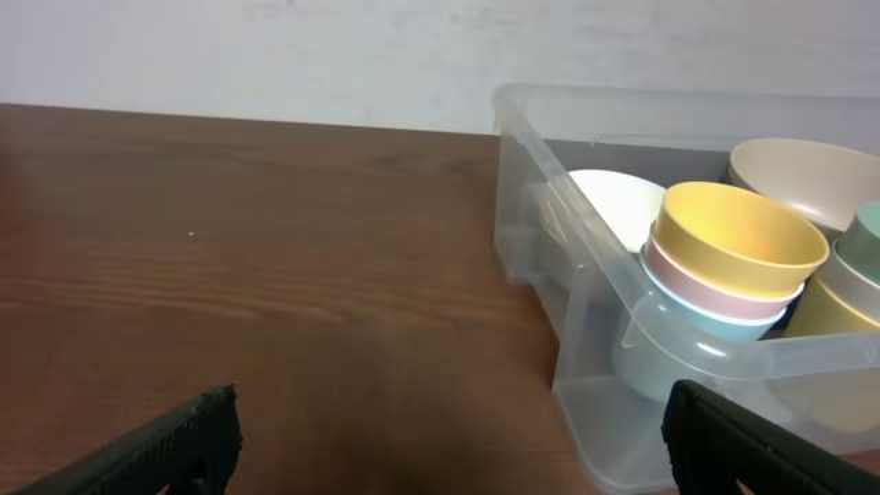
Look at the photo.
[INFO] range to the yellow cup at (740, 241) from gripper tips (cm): 21.6
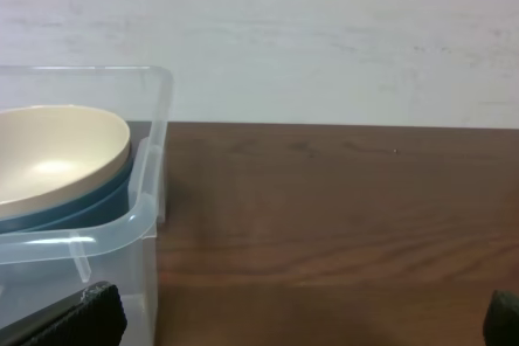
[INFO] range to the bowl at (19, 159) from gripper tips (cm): 36.6
